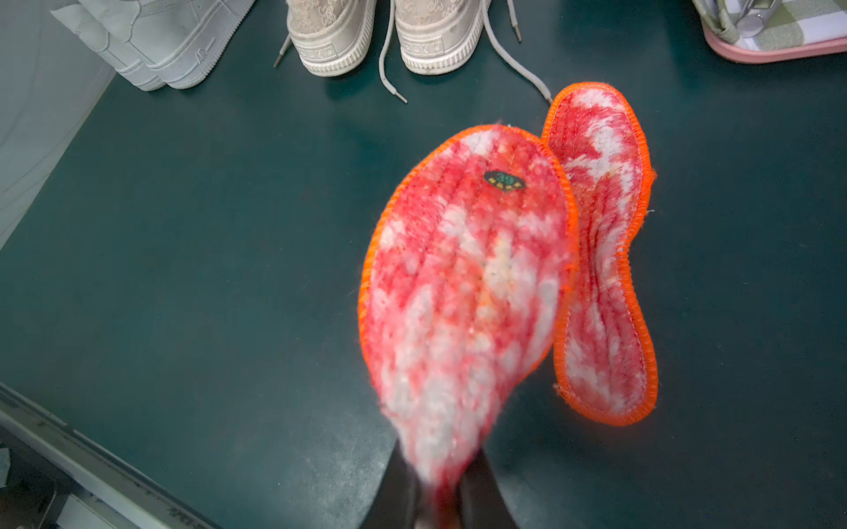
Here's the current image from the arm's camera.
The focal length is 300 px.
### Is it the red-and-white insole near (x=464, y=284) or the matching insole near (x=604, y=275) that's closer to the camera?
The red-and-white insole

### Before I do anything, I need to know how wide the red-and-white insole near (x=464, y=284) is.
2.2 inches

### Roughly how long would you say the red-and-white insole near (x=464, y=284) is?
4.4 inches

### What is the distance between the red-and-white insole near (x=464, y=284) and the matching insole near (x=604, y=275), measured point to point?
6.2 inches

